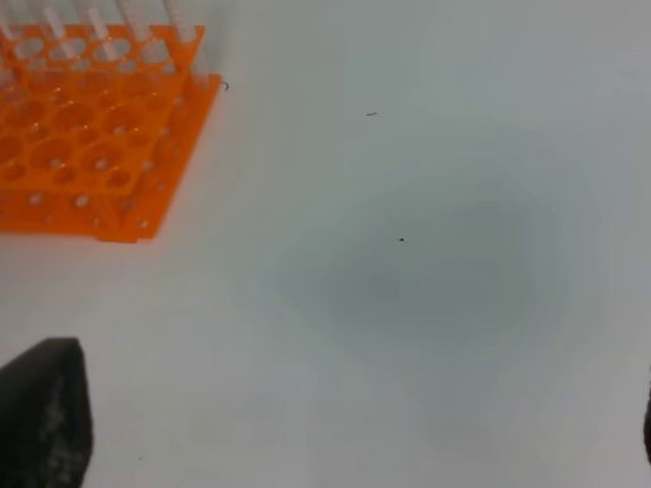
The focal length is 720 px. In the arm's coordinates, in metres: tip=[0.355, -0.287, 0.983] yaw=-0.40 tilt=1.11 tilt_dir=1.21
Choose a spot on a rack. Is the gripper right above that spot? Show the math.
Rack: pixel (74, 140)
Going straight down, the gripper lands: below the picture
Gap right in the picture ~ -0.197 m
Gap up in the picture ~ 0.297 m
Picture right, in the arm's axes = (cos(yaw), sin(yaw)) = (cos(-0.40), sin(-0.40)) = (0.921, -0.389)
Picture up, in the arm's axes = (-sin(yaw), cos(yaw)) = (0.389, 0.921)
Move = gap right * picture right + gap up * picture up = -0.197 * (0.921, -0.389) + 0.297 * (0.389, 0.921) = (-0.066, 0.350) m
Goal = tip + move = (0.355, -0.287) + (-0.066, 0.350) = (0.289, 0.063) m
Distance to move = sqrt((-0.066)**2 + 0.350**2) = 0.356 m
Lined up (within 0.02 m)? 0.356 >= 0.02, so no
